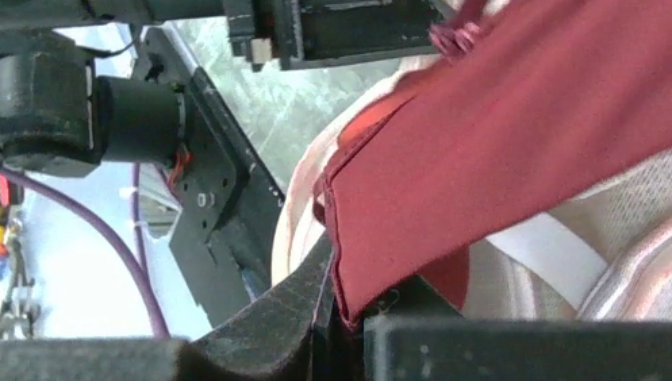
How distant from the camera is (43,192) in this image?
15.74 inches

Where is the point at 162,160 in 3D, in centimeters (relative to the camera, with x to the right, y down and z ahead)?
(-13.0, -2.4, 45.7)

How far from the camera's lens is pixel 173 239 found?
481mm

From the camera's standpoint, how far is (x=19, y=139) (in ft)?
1.202

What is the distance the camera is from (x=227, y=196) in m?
0.411

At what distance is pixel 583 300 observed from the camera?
214 mm

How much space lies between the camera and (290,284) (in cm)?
10.2

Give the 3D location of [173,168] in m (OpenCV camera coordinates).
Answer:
(-0.123, -0.018, 0.463)

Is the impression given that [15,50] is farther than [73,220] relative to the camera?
No

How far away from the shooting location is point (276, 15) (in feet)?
0.755

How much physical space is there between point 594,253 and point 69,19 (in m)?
0.226

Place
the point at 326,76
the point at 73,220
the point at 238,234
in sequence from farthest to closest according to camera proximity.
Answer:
the point at 73,220
the point at 238,234
the point at 326,76

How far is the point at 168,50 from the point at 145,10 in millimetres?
266

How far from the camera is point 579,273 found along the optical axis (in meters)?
0.211

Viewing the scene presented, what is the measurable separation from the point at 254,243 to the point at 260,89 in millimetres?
103

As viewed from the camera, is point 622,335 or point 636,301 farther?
point 636,301

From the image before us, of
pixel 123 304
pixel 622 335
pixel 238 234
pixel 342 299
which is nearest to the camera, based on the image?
pixel 622 335

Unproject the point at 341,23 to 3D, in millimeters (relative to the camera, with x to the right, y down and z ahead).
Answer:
(3, -70, 244)

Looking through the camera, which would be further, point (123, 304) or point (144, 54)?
point (123, 304)

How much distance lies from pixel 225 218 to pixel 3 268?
1.882ft

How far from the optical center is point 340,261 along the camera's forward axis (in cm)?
11.0

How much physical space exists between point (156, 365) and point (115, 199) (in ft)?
1.866

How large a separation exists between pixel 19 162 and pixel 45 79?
0.179 feet
